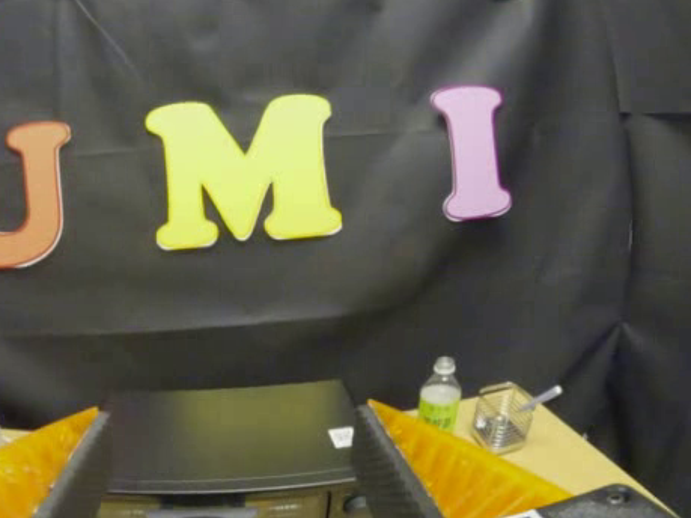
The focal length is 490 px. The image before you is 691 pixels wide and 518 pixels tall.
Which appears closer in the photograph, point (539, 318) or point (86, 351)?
point (86, 351)

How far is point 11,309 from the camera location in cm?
75.5

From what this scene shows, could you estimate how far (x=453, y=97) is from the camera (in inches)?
37.06

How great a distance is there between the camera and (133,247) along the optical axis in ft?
2.676

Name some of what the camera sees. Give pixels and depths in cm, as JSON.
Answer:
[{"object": "black toaster oven", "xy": [229, 475], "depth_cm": 43.4}, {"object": "green label", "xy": [438, 396], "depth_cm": 66.0}]

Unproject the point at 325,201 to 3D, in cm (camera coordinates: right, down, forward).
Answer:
(-3.4, -12.3, 91.0)

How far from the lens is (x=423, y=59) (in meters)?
0.939

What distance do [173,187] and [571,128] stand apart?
2.898 ft

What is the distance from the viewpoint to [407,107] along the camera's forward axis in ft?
3.081

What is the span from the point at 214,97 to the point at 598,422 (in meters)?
1.312

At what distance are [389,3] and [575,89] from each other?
49.0 cm

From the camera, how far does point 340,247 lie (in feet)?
3.001

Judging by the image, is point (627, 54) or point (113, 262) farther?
point (627, 54)

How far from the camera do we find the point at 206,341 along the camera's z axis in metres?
0.856

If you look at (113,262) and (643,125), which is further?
(643,125)

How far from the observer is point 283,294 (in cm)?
89.1

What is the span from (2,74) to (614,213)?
1375 mm

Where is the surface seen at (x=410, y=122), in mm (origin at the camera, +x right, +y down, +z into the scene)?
(137, -304, 941)
